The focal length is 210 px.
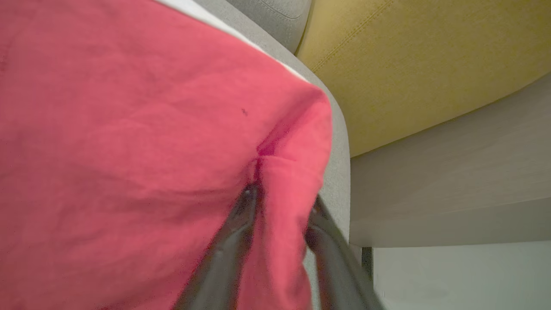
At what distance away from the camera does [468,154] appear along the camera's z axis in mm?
394

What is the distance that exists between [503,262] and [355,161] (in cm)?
40.8

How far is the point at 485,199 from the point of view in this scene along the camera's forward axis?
0.361m

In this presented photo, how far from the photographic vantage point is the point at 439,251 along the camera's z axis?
577 millimetres

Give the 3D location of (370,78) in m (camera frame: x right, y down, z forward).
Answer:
(0.167, -0.165, 0.370)

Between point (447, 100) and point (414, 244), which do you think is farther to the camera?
point (414, 244)

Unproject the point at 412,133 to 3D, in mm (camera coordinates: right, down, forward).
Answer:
(304, -86, 467)

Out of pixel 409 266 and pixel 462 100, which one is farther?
pixel 409 266

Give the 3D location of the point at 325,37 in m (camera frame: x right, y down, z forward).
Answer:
(0.089, -0.240, 0.374)

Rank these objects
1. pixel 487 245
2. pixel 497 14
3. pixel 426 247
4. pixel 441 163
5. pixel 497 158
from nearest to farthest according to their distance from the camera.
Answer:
pixel 497 14
pixel 497 158
pixel 441 163
pixel 487 245
pixel 426 247

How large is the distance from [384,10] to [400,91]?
14.0cm

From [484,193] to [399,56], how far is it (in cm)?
28.4

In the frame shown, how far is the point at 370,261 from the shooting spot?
70.7 centimetres

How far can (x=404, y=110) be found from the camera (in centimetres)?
41.4

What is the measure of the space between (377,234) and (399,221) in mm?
140

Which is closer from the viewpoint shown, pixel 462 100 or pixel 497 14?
pixel 497 14

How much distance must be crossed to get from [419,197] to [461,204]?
0.074 metres

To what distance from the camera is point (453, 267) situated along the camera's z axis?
539 mm

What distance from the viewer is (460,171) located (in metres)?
0.398

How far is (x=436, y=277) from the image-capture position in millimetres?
562

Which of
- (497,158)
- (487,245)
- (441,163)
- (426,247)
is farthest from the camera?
(426,247)

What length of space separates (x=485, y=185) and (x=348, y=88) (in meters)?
0.299

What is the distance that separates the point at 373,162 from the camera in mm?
551
